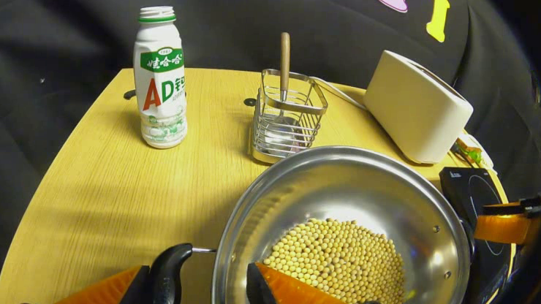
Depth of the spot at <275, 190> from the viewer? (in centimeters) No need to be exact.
21 cm, roughly.
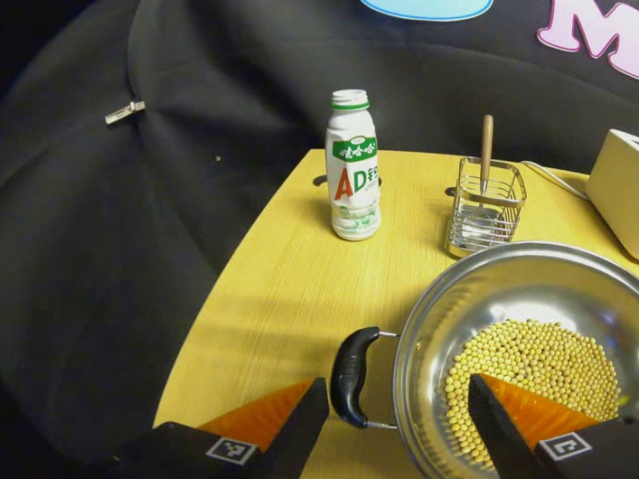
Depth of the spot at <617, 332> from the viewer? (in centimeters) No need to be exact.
16 cm, roughly.
